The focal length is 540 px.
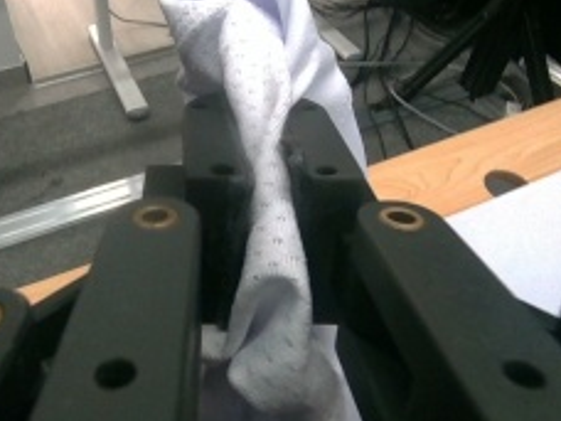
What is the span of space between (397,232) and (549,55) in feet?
5.662

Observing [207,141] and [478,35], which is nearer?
[207,141]

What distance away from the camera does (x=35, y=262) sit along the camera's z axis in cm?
117.0

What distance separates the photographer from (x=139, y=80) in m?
1.653

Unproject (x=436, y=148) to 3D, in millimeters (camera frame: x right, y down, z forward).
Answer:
(174, -70, 630)

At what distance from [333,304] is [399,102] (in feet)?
5.336

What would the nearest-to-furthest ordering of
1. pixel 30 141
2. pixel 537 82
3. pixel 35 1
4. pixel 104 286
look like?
pixel 104 286
pixel 30 141
pixel 537 82
pixel 35 1

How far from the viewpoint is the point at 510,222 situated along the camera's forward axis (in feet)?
1.756

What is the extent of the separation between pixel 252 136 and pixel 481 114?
1.715 metres

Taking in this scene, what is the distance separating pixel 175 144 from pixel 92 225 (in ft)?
1.170

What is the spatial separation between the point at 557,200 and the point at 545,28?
1.200 m

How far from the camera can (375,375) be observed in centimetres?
8.1

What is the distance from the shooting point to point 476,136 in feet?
2.136

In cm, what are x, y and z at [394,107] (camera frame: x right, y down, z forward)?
(33.7, -31.2, 165.1)

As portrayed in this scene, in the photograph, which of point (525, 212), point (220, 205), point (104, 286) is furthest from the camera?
point (525, 212)

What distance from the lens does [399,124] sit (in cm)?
159.8

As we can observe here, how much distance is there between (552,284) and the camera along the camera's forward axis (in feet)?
1.618

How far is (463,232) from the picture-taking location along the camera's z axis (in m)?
0.520

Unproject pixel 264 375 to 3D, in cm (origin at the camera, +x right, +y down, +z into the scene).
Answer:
(-0.3, 2.6, 8.6)

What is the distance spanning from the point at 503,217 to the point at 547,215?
45mm

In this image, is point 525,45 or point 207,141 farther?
point 525,45

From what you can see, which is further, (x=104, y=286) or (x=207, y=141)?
(x=207, y=141)

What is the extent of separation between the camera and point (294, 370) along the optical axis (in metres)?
0.086
